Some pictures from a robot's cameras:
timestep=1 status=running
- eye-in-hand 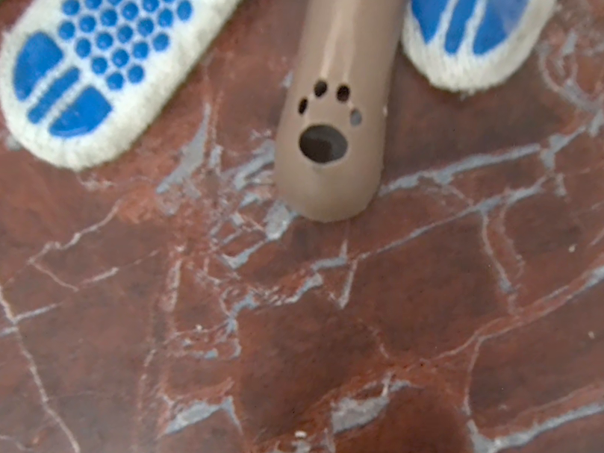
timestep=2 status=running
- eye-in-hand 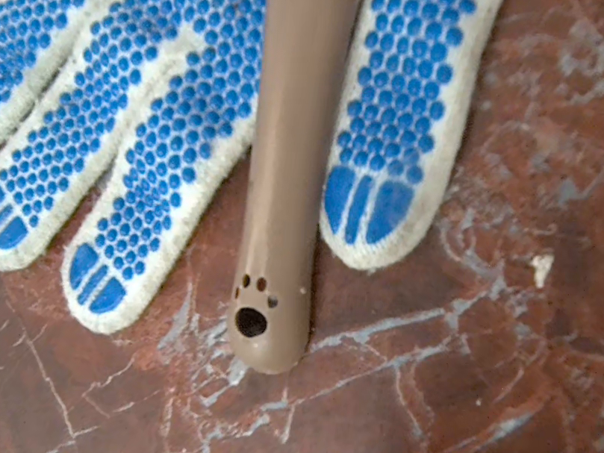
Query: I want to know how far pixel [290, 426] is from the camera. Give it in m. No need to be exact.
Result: 0.12 m.
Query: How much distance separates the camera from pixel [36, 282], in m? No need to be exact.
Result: 0.16 m.
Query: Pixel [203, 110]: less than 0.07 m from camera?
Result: No.
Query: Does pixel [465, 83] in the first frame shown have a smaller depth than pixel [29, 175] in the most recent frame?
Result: Yes.
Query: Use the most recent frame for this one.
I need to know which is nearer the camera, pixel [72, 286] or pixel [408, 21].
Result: Pixel [408, 21].
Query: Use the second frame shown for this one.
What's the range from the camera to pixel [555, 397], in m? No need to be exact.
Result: 0.10 m.
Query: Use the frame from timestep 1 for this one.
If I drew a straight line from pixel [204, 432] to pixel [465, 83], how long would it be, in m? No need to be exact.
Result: 0.09 m.
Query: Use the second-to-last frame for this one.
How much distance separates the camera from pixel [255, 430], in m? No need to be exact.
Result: 0.11 m.
